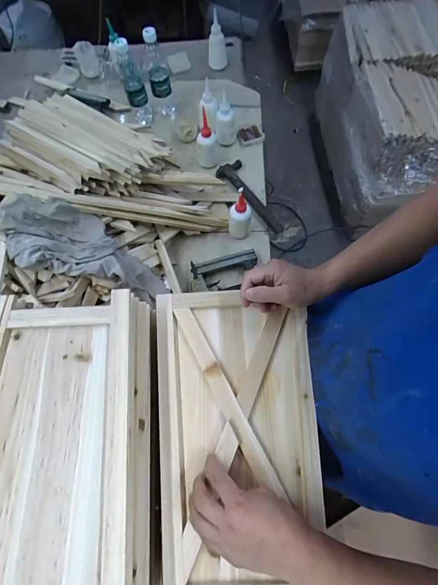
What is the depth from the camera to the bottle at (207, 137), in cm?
86.3
